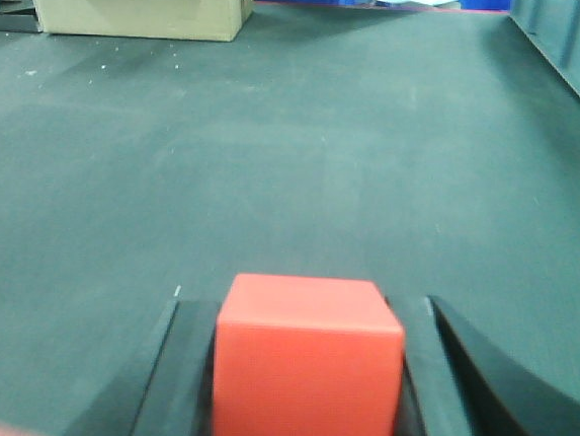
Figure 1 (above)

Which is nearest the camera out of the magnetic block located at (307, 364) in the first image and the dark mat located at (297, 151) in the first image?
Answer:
magnetic block
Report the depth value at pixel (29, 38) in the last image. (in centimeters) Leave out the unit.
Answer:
112.8
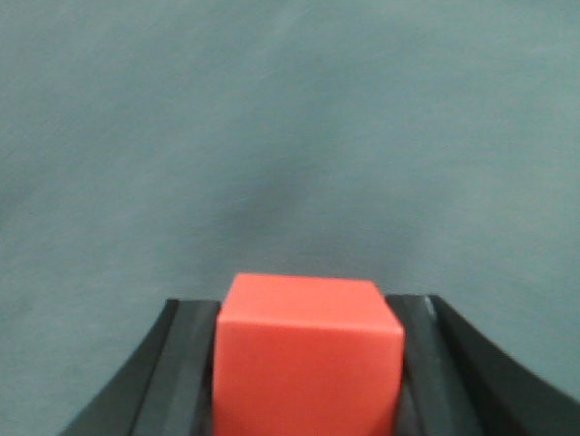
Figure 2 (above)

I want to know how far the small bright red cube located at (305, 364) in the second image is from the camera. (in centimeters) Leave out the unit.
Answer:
9.5
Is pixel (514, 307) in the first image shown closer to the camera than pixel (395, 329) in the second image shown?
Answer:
no
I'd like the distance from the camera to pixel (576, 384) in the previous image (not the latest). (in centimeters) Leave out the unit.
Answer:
38.9
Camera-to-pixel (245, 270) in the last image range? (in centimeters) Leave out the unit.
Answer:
33.9
